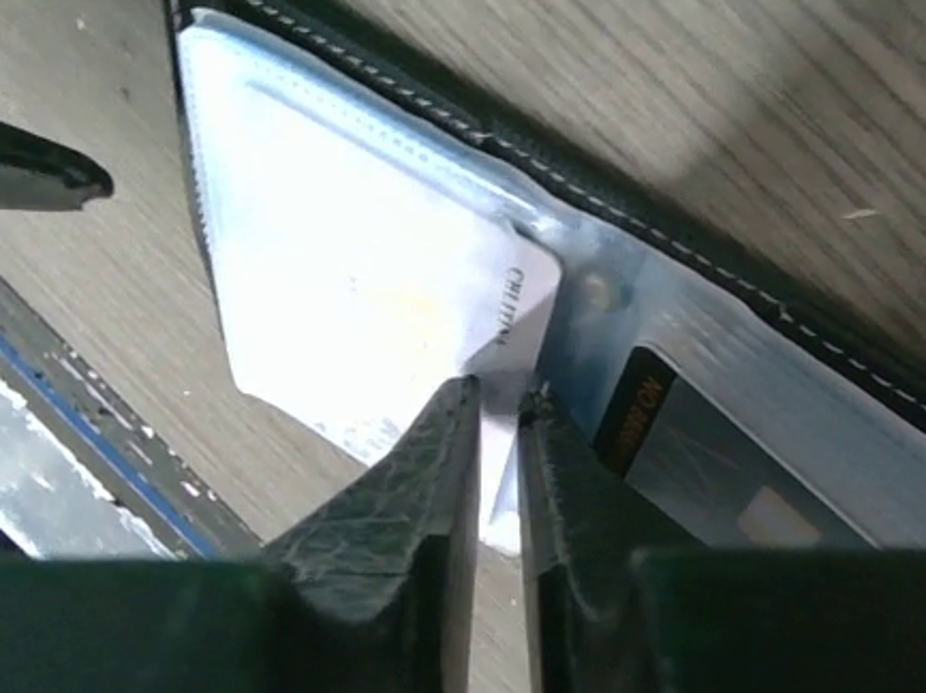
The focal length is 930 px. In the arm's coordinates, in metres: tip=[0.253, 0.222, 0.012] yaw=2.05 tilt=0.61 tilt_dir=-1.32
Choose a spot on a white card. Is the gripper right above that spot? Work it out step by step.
White card: pixel (371, 291)
Spot straight below the gripper: (496, 403)
Offset right in the image ≈ -0.021 m
Offset up in the image ≈ 0.016 m
Image right, in the arm's axes = (cos(yaw), sin(yaw)) = (cos(2.05), sin(2.05)) = (-0.461, 0.887)
Image up, in the arm's axes = (-sin(yaw), cos(yaw)) = (-0.887, -0.461)
Move = offset right × image right + offset up × image up = -0.021 × (-0.461, 0.887) + 0.016 × (-0.887, -0.461) = (-0.005, -0.026) m
Target = tip + move = (0.253, 0.222) + (-0.005, -0.026) = (0.248, 0.196) m
Length of the move = √((-0.005)² + (-0.026)²) = 0.026 m
Lined up (within 0.02 m)? 0.026 ≥ 0.02, so no
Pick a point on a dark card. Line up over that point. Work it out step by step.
Dark card: pixel (700, 456)
Spot straight below the gripper: (496, 403)
Offset right in the image ≈ 0.037 m
Offset up in the image ≈ 0.022 m (as if seen from straight overhead; perspective puts the point's pixel below the landing spot)
Image right, in the arm's axes = (cos(yaw), sin(yaw)) = (cos(2.05), sin(2.05)) = (-0.461, 0.887)
Image up, in the arm's axes = (-sin(yaw), cos(yaw)) = (-0.887, -0.461)
Move = offset right × image right + offset up × image up = 0.037 × (-0.461, 0.887) + 0.022 × (-0.887, -0.461) = (-0.037, 0.023) m
Target = tip + move = (0.253, 0.222) + (-0.037, 0.023) = (0.216, 0.245) m
Length of the move = √((-0.037)² + 0.023²) = 0.044 m
Lined up already (within 0.02 m)? 0.044 ≥ 0.02, so no
